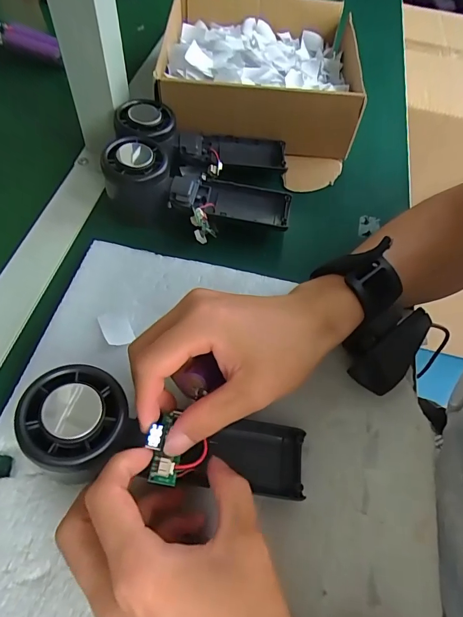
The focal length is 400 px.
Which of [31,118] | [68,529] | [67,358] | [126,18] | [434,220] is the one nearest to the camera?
[68,529]

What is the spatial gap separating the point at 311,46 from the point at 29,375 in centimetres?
49.3

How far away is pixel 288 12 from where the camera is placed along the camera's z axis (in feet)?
1.724

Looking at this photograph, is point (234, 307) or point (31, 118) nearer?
point (234, 307)

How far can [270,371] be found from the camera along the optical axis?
0.715 feet

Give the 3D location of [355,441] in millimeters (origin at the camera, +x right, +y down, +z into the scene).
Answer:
(83, 89, 268)

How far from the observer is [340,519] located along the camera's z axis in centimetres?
24.2

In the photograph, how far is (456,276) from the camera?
319mm

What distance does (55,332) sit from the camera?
11.54 inches

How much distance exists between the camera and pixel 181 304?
22.6 centimetres

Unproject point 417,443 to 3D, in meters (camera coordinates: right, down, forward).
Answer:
(0.125, 0.091, 0.270)

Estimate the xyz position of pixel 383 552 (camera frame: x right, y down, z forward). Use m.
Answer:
(0.089, 0.143, 0.235)

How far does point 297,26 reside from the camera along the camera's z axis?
0.576 meters

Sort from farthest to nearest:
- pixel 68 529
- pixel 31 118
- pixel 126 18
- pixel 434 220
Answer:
1. pixel 126 18
2. pixel 31 118
3. pixel 434 220
4. pixel 68 529

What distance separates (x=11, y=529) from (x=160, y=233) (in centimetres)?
24.2

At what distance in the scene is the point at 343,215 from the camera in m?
0.411

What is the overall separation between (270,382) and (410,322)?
13.0 centimetres

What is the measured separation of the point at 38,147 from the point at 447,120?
0.625 metres

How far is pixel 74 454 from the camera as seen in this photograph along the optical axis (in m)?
0.202

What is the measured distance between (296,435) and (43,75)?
54.2 cm

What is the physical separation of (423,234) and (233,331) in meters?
0.187

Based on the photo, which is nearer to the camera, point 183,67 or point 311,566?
point 311,566

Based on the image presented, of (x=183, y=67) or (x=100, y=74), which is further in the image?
(x=183, y=67)
